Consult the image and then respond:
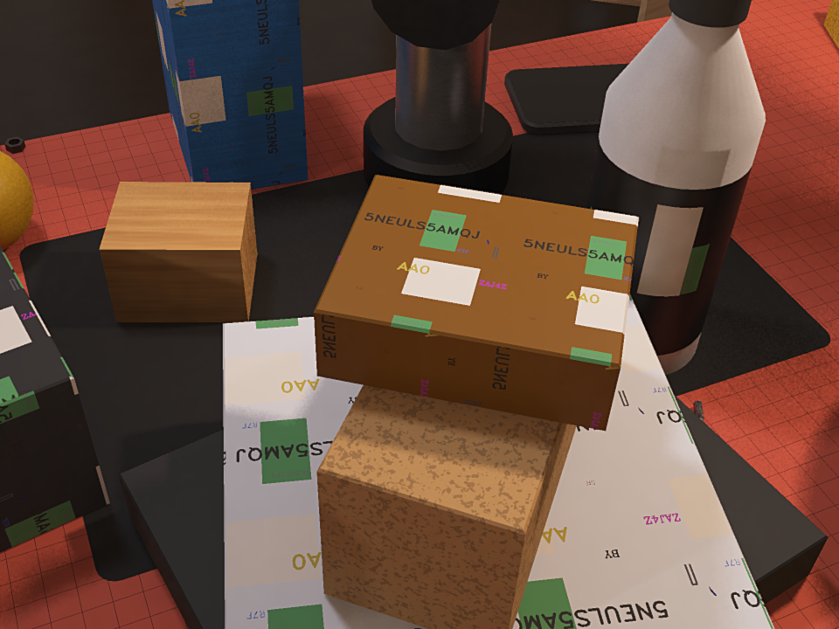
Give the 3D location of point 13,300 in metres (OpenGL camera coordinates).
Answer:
(-0.159, 0.005, -0.405)

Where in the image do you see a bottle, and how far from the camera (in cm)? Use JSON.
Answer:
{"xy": [680, 164], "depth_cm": 40.8}

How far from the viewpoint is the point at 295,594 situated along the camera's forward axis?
0.337 meters

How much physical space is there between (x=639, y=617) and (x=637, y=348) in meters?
0.125

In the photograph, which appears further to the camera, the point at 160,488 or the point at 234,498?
the point at 160,488

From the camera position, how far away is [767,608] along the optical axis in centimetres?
40.3

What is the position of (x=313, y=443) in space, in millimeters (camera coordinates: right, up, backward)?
(-39, -48, -383)

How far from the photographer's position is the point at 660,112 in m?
0.404

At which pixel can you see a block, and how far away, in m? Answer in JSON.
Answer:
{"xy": [180, 252], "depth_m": 0.479}

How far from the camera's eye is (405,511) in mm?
291

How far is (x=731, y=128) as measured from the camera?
404 millimetres

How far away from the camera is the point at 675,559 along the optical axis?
0.351 meters

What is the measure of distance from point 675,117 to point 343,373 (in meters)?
0.178

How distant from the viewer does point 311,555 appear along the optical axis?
0.348 metres

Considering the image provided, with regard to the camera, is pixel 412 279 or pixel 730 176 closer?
pixel 412 279

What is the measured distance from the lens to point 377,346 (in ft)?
0.992

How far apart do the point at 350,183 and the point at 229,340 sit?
7.89 inches

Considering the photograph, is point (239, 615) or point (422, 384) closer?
point (422, 384)

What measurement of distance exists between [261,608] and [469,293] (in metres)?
0.123
